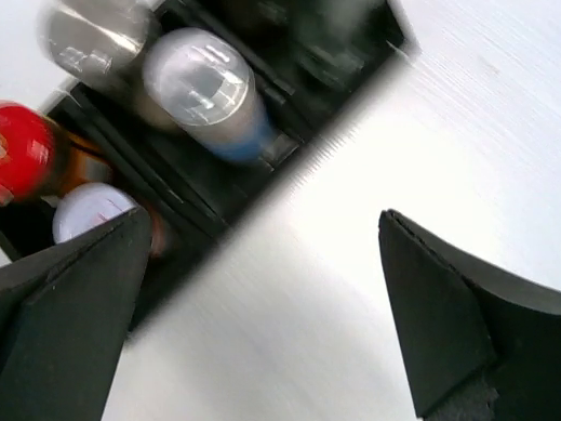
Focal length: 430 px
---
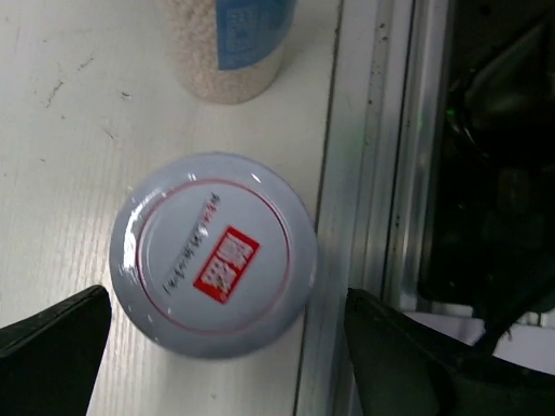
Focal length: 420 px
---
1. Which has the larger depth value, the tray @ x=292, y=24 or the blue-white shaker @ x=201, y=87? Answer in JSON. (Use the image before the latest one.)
{"result": "tray"}
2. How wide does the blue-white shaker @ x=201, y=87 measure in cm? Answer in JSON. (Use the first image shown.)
{"result_cm": 5.4}
